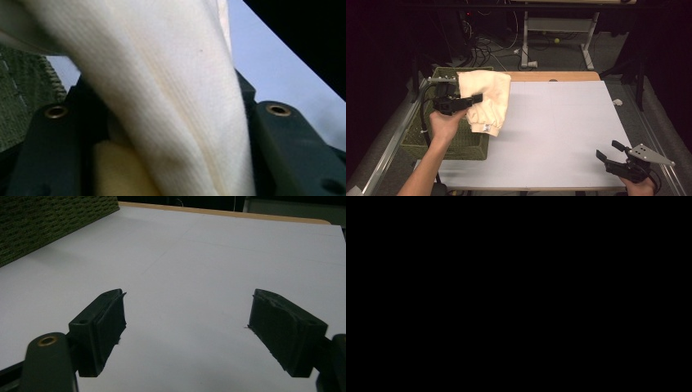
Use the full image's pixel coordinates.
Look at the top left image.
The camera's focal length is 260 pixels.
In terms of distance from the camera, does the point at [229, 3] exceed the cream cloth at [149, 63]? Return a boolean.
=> True
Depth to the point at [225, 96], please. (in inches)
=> The point at [225, 96] sits about 2.8 inches away.
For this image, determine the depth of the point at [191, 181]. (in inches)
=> Its depth is about 2.5 inches.
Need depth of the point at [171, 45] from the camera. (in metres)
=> 0.065 metres.
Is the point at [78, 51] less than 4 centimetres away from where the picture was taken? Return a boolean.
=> False
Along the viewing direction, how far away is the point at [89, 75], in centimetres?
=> It's about 6.0 centimetres away.
